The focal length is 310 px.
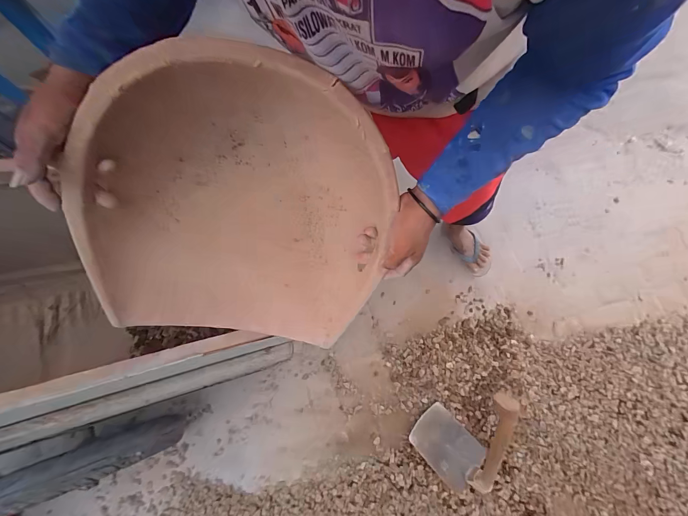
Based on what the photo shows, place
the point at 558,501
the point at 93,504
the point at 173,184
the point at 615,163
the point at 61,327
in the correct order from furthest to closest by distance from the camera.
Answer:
the point at 615,163 → the point at 93,504 → the point at 61,327 → the point at 558,501 → the point at 173,184

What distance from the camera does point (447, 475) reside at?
1029 mm

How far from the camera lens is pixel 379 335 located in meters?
1.237

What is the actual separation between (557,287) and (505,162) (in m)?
1.138

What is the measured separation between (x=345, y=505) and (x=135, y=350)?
0.892 m

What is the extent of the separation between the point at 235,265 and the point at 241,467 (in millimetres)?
998

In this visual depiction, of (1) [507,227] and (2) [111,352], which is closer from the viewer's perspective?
(2) [111,352]

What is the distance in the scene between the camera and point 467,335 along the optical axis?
3.876 ft

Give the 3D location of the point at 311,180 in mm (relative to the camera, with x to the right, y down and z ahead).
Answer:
(-56, -135, 529)

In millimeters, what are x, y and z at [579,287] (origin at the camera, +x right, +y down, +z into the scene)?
(968, 120, 1258)

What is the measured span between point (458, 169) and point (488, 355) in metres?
0.948

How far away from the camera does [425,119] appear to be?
2.007ft

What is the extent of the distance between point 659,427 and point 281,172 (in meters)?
1.272

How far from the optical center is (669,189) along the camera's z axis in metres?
1.409

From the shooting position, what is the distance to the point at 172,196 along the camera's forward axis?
48.3 centimetres

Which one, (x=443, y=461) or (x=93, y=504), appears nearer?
(x=443, y=461)

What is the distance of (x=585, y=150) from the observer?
1.499 m

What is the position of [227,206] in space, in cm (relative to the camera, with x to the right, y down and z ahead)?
(-20.2, -9.0, 53.0)

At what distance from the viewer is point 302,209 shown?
1.791 ft

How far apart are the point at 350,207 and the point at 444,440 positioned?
98.0 cm

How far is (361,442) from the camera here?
3.728 feet

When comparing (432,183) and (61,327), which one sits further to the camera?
(61,327)

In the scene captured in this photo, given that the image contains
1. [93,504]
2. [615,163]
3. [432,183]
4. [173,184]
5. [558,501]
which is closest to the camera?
[432,183]
